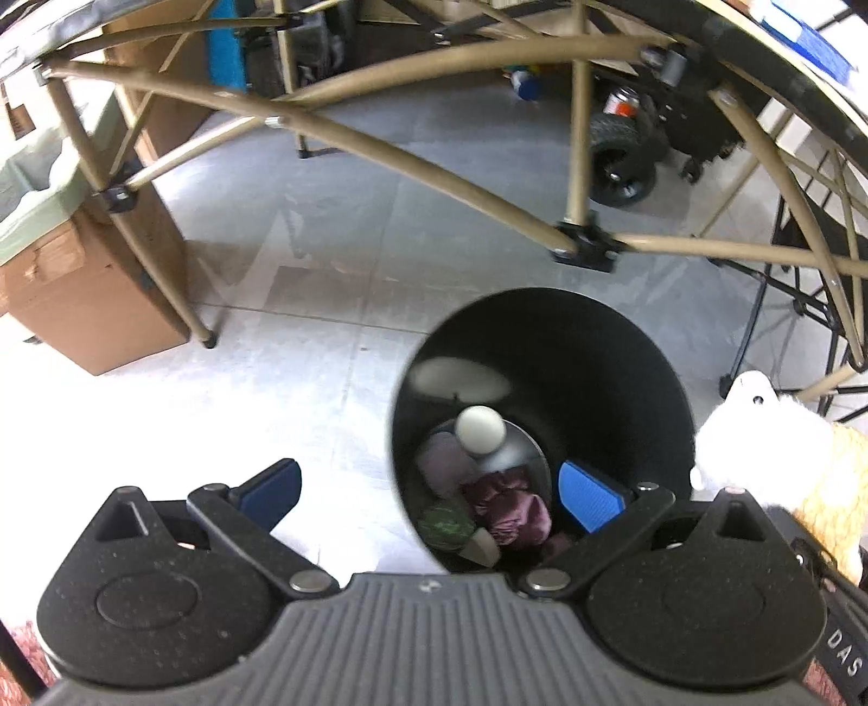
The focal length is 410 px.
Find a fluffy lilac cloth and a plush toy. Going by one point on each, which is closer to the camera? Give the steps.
Fluffy lilac cloth: at (444, 464), depth: about 42.0 cm
Plush toy: at (764, 430), depth: about 13.0 cm
Compare the depths: 13.0 < 42.0
Answer: plush toy
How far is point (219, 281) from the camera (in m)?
0.573
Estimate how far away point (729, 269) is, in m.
0.689
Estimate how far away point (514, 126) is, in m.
0.785
